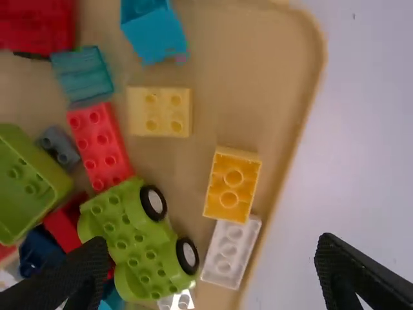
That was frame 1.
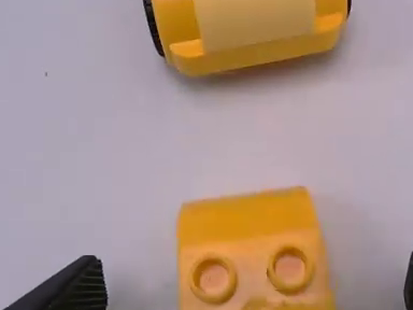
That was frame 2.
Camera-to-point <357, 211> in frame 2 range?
11.2 centimeters
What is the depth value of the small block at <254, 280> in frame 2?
8.4 centimeters
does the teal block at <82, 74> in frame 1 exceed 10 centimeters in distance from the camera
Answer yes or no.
yes
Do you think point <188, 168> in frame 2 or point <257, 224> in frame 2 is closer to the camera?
point <257, 224> in frame 2
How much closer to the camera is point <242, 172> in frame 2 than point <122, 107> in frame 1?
6.4 centimeters
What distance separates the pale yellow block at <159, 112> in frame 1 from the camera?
16.5 centimeters
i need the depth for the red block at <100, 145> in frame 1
18.2 centimeters
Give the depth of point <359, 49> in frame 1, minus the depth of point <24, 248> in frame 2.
4.0 centimeters
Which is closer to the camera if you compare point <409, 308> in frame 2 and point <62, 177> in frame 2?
point <409, 308> in frame 2
